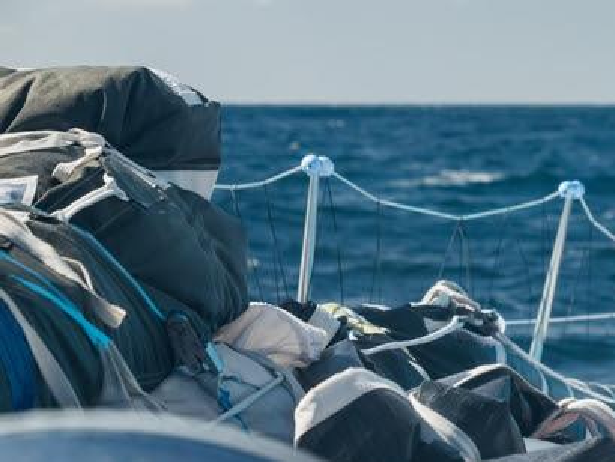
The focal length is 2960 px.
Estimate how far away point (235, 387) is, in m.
4.504
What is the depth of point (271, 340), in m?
4.699
